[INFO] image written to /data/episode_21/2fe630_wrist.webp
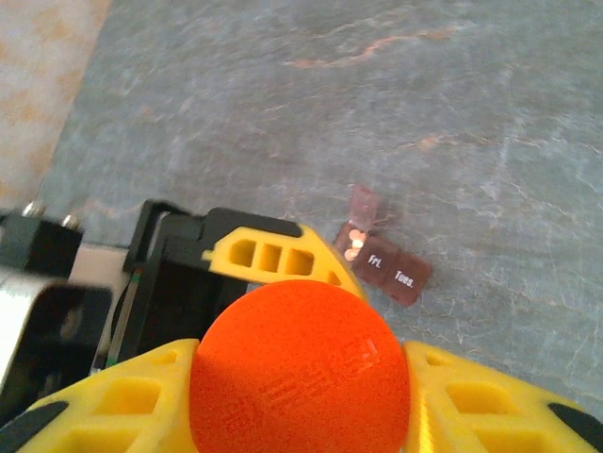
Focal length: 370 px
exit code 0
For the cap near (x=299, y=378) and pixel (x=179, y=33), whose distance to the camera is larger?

pixel (x=179, y=33)

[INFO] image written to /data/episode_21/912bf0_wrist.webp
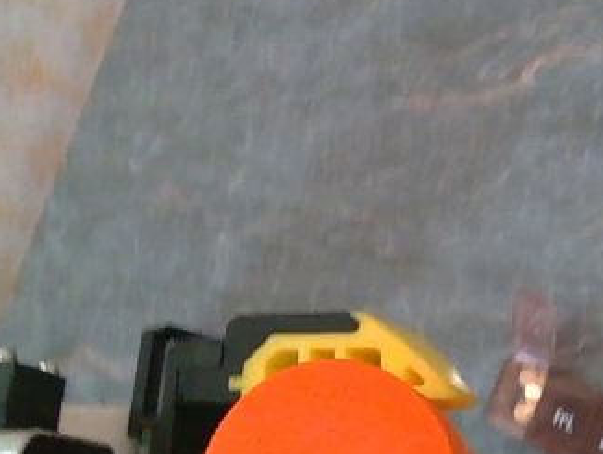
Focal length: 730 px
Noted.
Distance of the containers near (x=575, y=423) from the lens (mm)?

~334 millimeters

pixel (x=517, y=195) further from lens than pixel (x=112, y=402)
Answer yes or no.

no

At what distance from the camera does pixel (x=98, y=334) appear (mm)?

~633 millimeters

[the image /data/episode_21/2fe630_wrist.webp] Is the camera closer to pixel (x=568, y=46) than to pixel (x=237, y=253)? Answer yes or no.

no

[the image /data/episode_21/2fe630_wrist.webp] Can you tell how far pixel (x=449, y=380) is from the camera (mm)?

~71 millimeters

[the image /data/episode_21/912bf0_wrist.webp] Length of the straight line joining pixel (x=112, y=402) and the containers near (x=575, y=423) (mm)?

~391 millimeters

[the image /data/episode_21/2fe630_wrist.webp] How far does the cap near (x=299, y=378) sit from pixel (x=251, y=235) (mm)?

~79 millimeters

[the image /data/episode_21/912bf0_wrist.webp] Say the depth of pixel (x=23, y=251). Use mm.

~814 millimeters

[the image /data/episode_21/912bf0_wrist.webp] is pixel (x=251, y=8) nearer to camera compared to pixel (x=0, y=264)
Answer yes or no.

yes

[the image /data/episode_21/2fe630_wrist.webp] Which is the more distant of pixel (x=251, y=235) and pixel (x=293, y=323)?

pixel (x=251, y=235)

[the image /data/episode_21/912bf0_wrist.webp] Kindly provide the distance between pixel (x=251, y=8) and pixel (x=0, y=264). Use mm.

~396 millimeters

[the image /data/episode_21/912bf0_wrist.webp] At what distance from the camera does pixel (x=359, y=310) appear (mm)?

~464 millimeters

